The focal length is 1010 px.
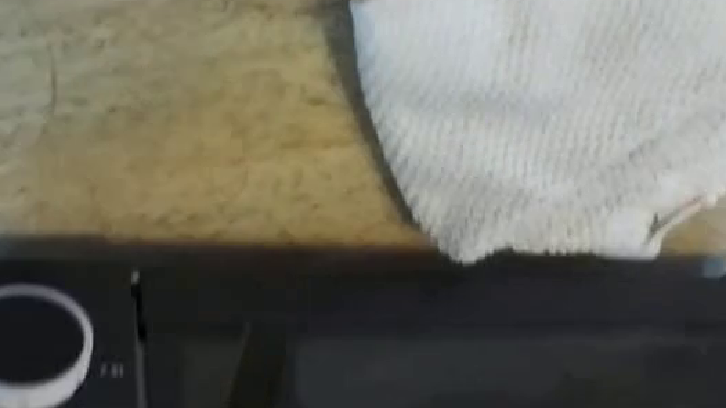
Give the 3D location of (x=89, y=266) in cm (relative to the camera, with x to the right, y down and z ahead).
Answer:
(-10.0, 2.3, 37.3)

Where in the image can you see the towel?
(595, 46)

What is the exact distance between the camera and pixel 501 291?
16.97 inches

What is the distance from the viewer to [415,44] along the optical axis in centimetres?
35.3

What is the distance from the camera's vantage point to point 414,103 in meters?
0.370

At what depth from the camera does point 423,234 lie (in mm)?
426

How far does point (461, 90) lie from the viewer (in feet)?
1.219

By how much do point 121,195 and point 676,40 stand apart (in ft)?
0.704

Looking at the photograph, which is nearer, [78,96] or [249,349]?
[249,349]

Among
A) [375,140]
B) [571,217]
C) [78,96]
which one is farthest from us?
[571,217]

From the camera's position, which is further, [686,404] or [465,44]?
[686,404]

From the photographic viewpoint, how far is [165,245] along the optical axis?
1.312 ft

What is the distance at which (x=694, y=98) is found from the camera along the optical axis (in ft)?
1.312

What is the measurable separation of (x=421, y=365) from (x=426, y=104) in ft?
0.328

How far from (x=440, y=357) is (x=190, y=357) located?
0.099m

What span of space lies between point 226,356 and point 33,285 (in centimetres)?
7.0

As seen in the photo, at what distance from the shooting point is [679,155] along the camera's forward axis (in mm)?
421

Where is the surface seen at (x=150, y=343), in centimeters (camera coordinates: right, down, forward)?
(-7.4, 4.8, 35.2)
